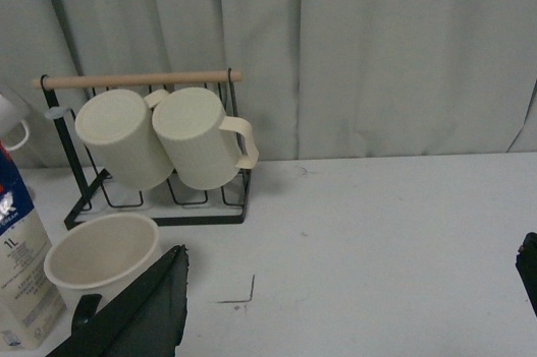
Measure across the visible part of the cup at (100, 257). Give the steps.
Physical size ≈ 9.2 cm
Opposite edges: (59, 291), (148, 218)
Size in the image = sqrt((148 - 59)^2 + (291 - 218)^2) = 115 px
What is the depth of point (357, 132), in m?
0.588
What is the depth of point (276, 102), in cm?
55.8
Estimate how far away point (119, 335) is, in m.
0.069
